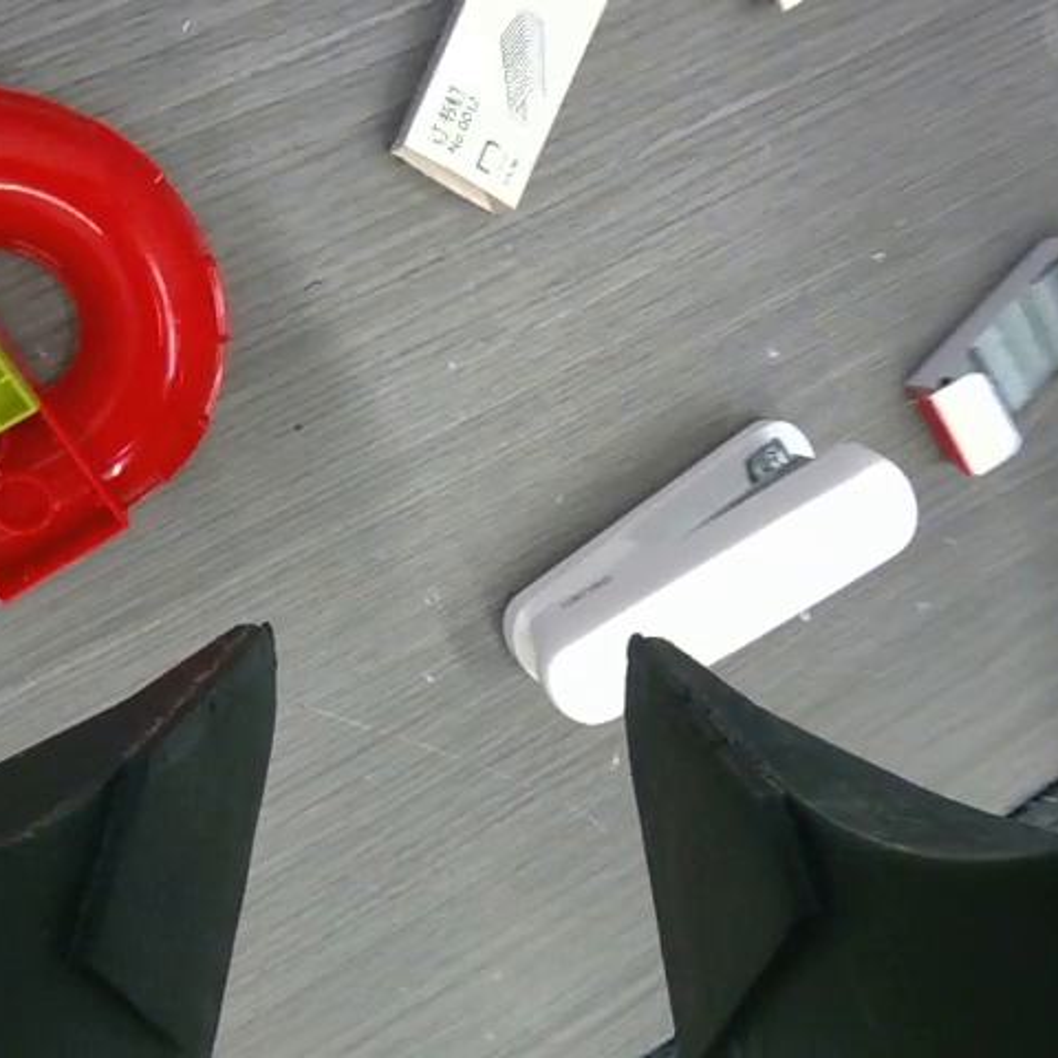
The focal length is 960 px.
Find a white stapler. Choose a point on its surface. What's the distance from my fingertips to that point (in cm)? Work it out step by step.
Where the fingertips would meet: pixel (446, 649), depth ≈ 14.9 cm
White stapler: pixel (776, 523), depth ≈ 23.2 cm
Ahead = object depth - fingertip depth = 23.2 - 14.9 = 8.3 cm
Right of the fingertips ≈ 7.9 cm
Down from the fingertips ≈ -2.1 cm
Total distance = sqrt(ahead^2 + right^2 + down^2) = sqrt(8.3^2 + 7.9^2 + (-2.1)^2) = 11.6 cm
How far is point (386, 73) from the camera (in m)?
0.220
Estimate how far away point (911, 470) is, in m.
0.307
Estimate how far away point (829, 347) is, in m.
0.283
